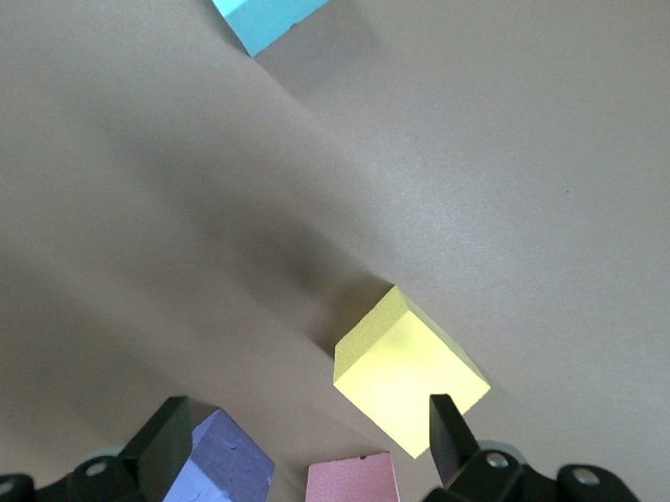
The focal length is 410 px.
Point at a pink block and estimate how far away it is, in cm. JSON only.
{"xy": [361, 478], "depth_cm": 26.2}
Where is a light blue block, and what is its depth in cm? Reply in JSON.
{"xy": [259, 21], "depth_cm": 21.7}
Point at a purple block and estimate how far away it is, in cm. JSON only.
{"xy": [226, 468], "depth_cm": 24.8}
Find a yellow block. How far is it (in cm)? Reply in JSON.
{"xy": [396, 360], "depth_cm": 21.3}
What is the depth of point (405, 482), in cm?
28.6
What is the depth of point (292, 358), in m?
0.28
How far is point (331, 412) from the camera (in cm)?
28.1
